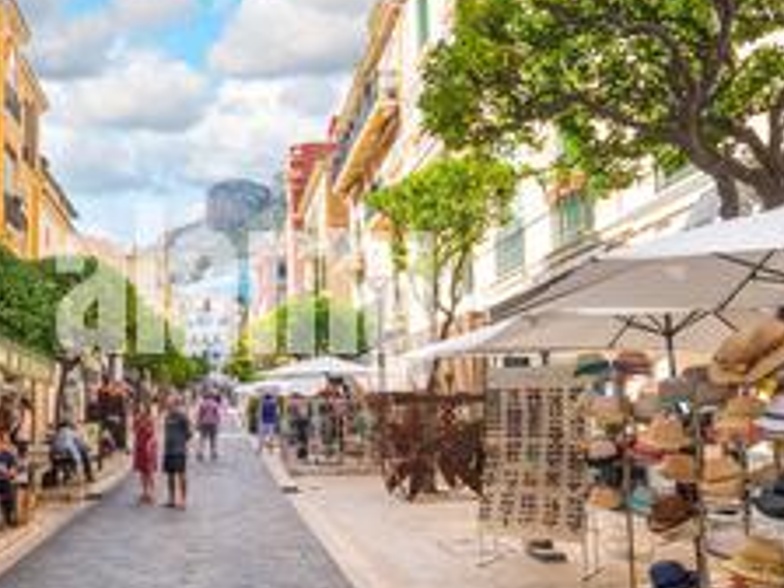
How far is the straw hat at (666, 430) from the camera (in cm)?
690.6
